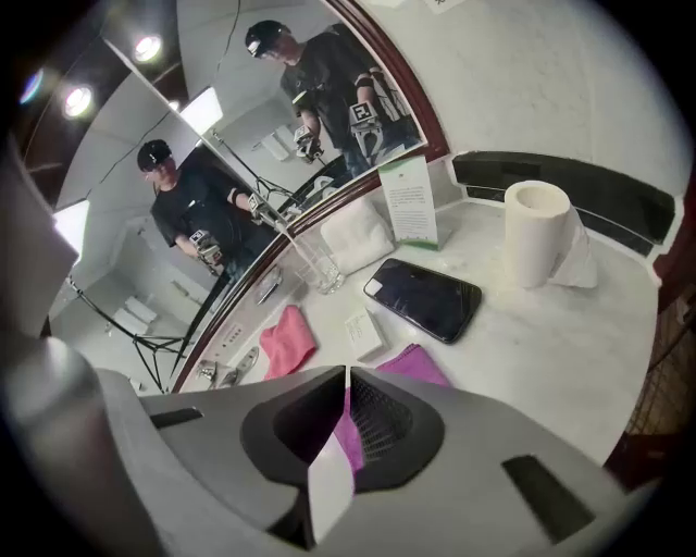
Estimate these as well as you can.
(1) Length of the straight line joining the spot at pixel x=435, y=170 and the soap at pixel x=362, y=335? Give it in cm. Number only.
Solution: 31.1
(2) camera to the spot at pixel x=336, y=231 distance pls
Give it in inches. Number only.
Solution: 13.0
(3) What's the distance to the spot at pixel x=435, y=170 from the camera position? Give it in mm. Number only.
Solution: 244
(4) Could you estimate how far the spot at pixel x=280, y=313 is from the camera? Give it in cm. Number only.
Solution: 43.4
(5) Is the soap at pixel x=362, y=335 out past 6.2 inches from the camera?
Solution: Yes
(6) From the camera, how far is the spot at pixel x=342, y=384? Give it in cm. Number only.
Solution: 9.8
